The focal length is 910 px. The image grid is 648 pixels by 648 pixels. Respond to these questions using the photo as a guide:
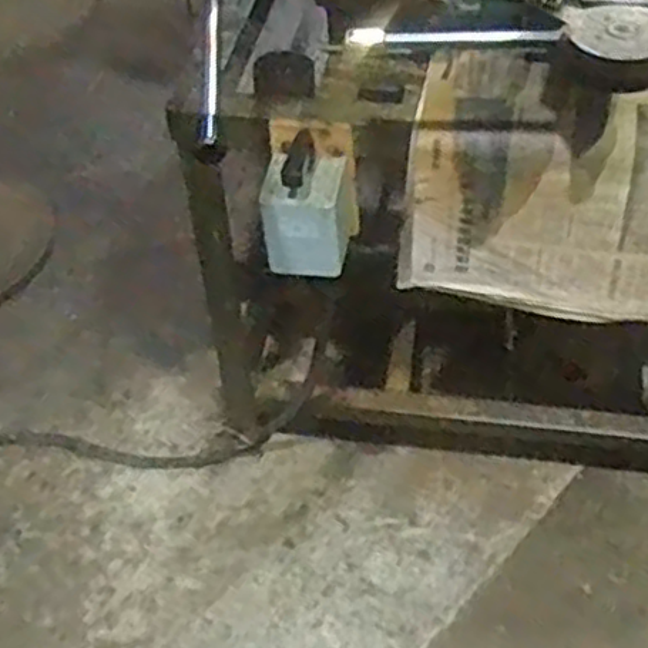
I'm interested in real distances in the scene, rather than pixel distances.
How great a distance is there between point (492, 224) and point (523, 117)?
0.137 meters

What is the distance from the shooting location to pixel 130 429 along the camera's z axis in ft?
5.580

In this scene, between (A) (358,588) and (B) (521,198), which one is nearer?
(B) (521,198)

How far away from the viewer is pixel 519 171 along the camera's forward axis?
1.052m

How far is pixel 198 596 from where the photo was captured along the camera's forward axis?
1486 millimetres

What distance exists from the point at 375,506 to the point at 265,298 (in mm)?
404

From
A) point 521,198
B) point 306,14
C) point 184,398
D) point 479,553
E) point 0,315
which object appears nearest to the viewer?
point 521,198

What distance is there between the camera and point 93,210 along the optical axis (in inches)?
81.72

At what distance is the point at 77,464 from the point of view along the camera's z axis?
1.660 meters

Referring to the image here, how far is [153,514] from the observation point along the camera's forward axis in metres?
1.594

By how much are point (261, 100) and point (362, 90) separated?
0.129m

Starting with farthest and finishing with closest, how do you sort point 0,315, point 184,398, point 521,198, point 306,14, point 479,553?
point 0,315 > point 184,398 > point 479,553 > point 306,14 > point 521,198

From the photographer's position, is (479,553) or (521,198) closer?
(521,198)

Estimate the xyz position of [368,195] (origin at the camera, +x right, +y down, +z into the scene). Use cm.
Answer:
(7.8, -22.4, 157.0)

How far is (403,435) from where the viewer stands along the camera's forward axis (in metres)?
1.600

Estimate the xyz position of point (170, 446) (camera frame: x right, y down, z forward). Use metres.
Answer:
(-0.278, 0.220, 1.695)

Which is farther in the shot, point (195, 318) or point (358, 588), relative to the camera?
point (195, 318)

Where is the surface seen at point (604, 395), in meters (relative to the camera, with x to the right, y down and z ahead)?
(0.506, 0.126, 1.630)

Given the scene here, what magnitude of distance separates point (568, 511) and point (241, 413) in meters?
0.584

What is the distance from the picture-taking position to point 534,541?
150.9 cm

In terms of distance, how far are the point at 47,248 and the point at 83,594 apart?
2.702 ft

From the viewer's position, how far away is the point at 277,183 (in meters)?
1.052

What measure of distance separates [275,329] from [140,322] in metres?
0.377
